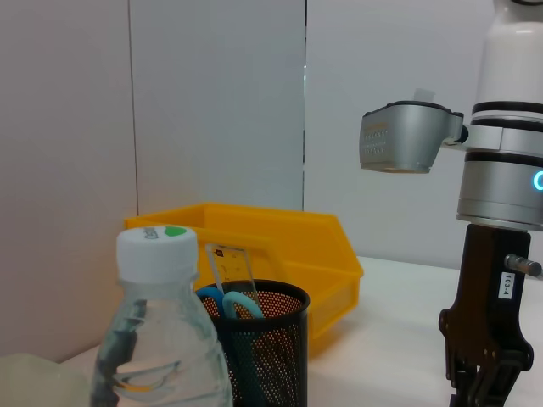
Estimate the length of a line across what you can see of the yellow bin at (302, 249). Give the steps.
True size ≈ 23.1 cm
Opposite edges: (172, 210), (358, 293)
Size in the image = √((358 − 172)² + (293 − 210)²) = 204 px
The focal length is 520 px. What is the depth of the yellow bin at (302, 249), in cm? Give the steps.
Distance from the camera = focal length × true size / size in the image = 520 × 23.1 / 204 = 58.9 cm
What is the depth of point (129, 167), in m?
0.548
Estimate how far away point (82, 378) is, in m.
0.343
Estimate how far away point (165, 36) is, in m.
0.580
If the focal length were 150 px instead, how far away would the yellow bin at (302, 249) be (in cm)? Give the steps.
Distance from the camera = focal length × true size / size in the image = 150 × 23.1 / 204 = 17.0 cm
